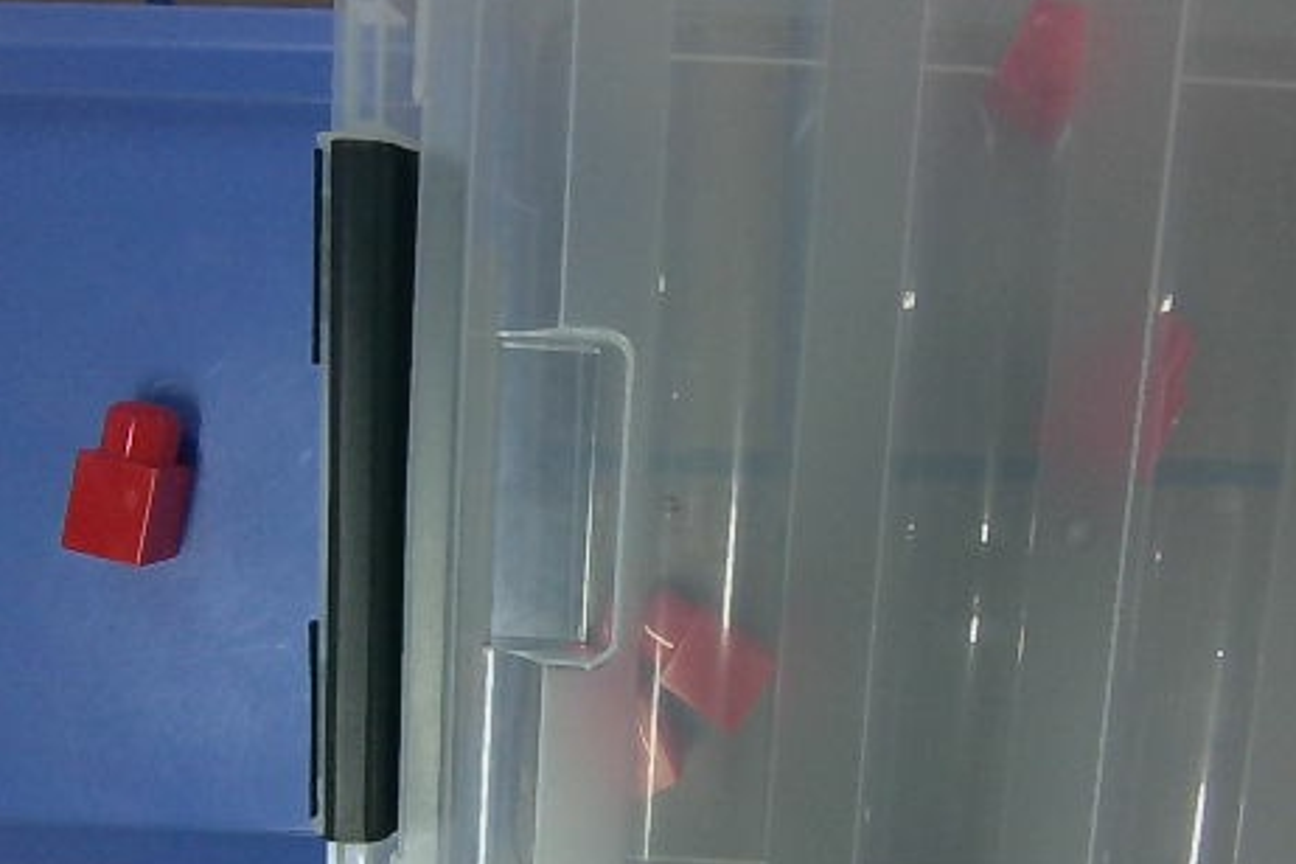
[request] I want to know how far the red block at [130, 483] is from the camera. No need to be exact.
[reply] 49 cm
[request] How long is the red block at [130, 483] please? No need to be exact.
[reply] 6 cm
